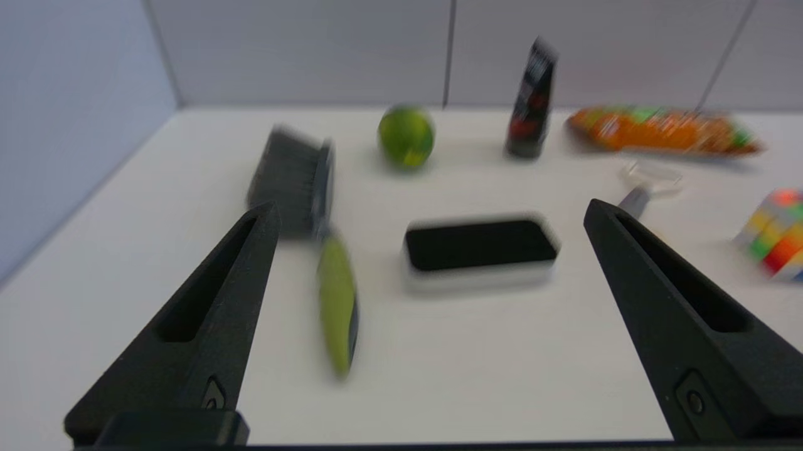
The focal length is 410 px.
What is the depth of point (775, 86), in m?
0.623
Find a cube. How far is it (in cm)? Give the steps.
Pixel: (770, 235)
Edges: (769, 195), (769, 272)
Apparent span = 272 - 195 = 77 px
True span ≈ 7.0 cm
Distance from the camera = focal length · true span / apparent span = 410 · 7.0 / 77 = 37.3 cm
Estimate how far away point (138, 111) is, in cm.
51.9
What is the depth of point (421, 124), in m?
0.457
